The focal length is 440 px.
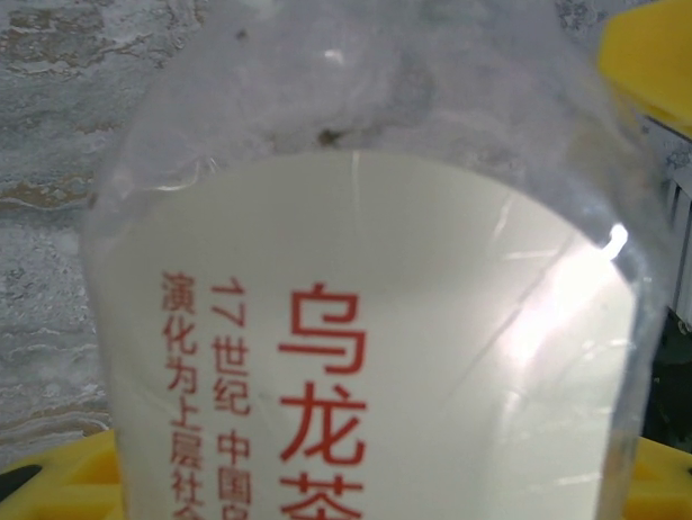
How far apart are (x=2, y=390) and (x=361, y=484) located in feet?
0.72

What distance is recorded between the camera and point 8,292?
213 mm

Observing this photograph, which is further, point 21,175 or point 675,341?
point 675,341

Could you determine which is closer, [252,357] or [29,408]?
[252,357]

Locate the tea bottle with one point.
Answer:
(370, 122)

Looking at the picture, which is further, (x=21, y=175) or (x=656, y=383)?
(x=656, y=383)

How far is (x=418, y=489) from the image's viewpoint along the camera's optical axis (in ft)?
0.16

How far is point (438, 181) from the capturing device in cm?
4.8

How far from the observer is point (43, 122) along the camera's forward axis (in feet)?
0.81

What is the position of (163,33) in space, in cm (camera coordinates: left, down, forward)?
(12.4, -15.5, 29.9)

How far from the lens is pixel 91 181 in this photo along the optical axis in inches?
9.72

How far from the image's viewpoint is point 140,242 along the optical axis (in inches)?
2.09

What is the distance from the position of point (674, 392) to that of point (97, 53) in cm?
50.7

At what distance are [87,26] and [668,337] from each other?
1.799 feet

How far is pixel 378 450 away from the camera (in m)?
0.05

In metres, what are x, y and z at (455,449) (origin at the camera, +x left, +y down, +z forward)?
(-0.012, 0.021, 0.048)

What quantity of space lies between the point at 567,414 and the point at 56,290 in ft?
0.80

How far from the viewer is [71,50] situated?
0.27 meters
